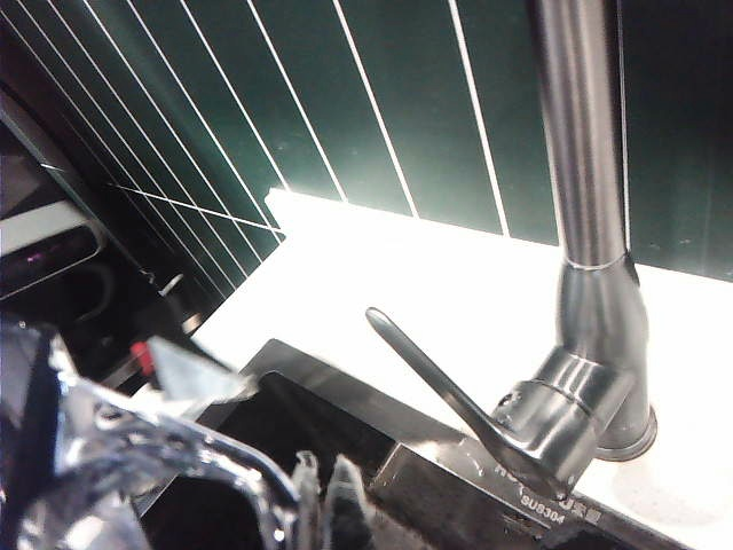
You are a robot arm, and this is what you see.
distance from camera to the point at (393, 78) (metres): 0.320
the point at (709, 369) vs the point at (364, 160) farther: point at (364, 160)
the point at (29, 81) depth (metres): 0.756
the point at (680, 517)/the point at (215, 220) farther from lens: point at (215, 220)
